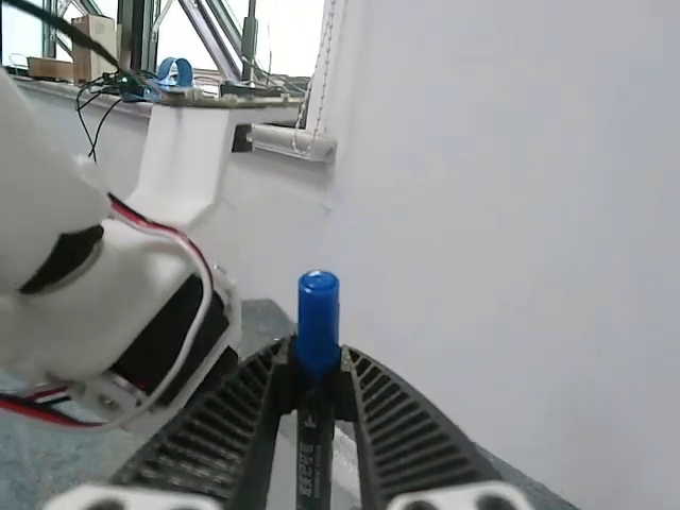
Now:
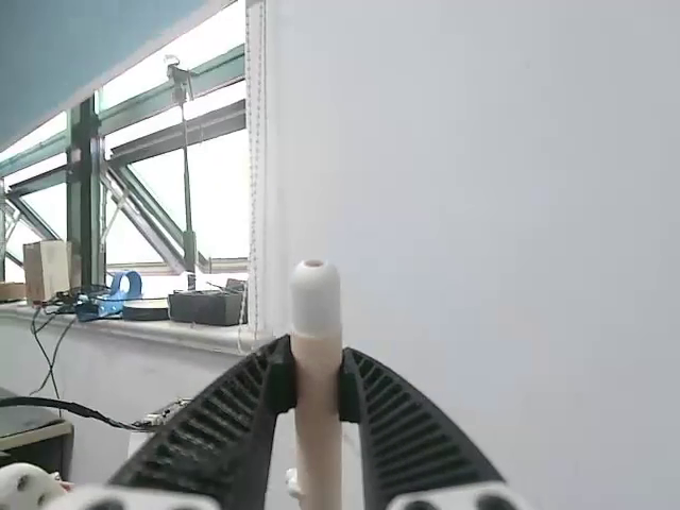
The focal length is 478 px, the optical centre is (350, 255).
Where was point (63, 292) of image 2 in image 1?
[110, 74]
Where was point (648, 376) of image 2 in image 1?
out of view
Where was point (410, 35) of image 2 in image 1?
out of view
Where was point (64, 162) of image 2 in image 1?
out of view
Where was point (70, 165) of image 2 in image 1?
out of view
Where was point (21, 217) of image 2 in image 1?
out of view
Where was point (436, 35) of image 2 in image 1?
out of view
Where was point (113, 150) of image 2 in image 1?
out of view
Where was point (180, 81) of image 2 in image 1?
out of view
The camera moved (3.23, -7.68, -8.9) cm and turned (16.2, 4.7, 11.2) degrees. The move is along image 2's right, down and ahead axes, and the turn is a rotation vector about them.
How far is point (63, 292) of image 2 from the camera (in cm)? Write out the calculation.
Same point in image 1: (110, 74)
Lens distortion: small
With the camera's turn undone = (110, 74) rotated by (-16.2, -4.7, -11.2) degrees = (55, 264)
Parallax in y = 264 - 292 = -28 px
Pixels from centre = 264 - 255 = 9 px
Depth = (focal length · move down - pixels from centre · move ahead) / parallax = (478 · (-7.68) - 9 · (-8.9)) / (-28) = (-3671.04 - (-80.1)) / (-28) = -3590.94 / (-28) = 128.2 cm
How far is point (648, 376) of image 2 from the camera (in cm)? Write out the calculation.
Same point in image 1: out of view, so can't triangulate
Estimated depth ≈ 41.1 cm
